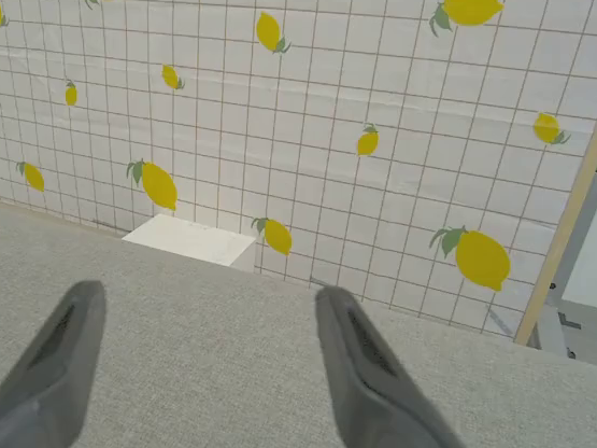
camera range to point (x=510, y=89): 0.79 meters
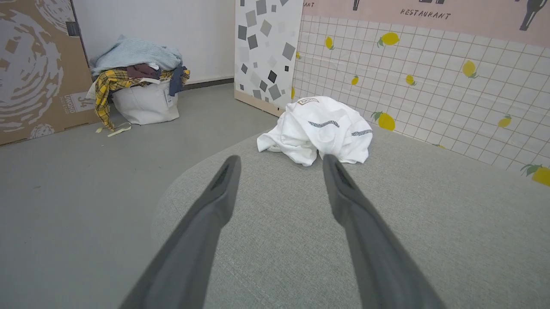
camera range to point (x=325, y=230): 0.26 meters
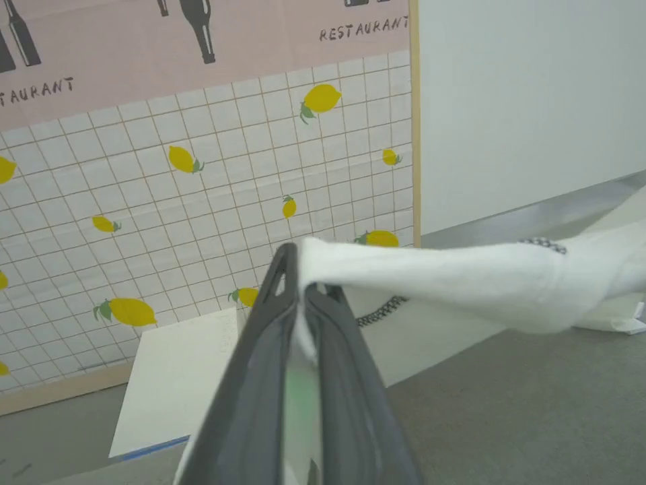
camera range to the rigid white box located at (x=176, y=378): 0.60 meters
